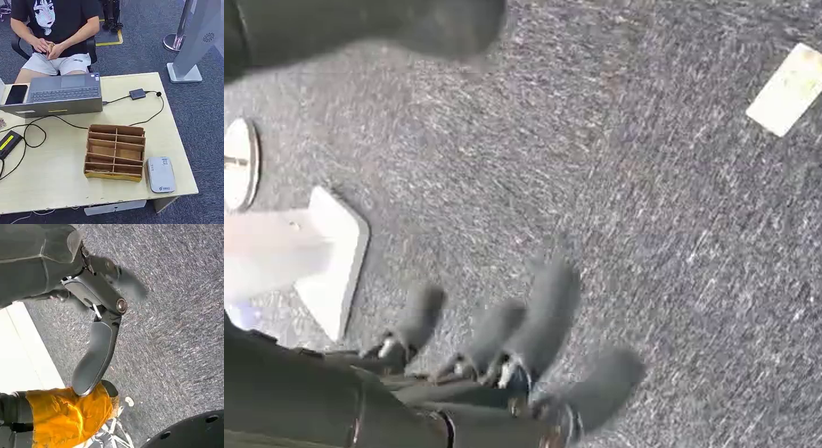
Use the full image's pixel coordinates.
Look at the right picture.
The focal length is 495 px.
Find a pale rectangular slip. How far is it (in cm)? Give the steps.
Position in the image: (792, 89)
Edge pixels: (773, 74), (812, 104)
Size in pixels = sqrt((812 - 773)^2 + (104 - 74)^2) = 49 px
Physical size: about 5.6 cm
Distance = focal length * physical size / size in pixels = 495 * 5.6 / 49 = 56.6 cm
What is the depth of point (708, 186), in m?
0.61
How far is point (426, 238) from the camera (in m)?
0.97
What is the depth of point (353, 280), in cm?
113.5
